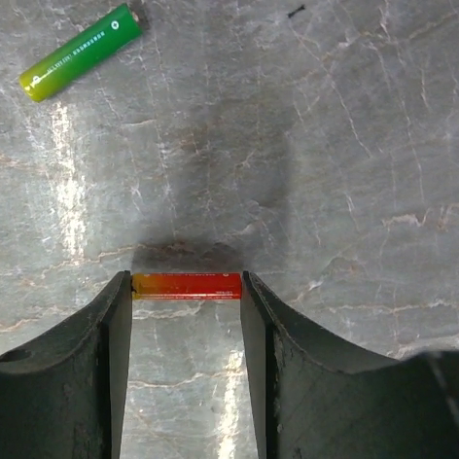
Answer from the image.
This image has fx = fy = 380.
**Give me the side offset to the orange-red battery at (148, 286), measured from the fingertips.**
15 millimetres to the left

**Sideways distance, fingertips to the green battery at (118, 28)?
a. 20 millimetres to the left
b. 20 millimetres to the right**
a

**Forward distance along the tool axis, fingertips to the green battery at (118, 28)?
a. 42 millimetres
b. 26 millimetres**
a

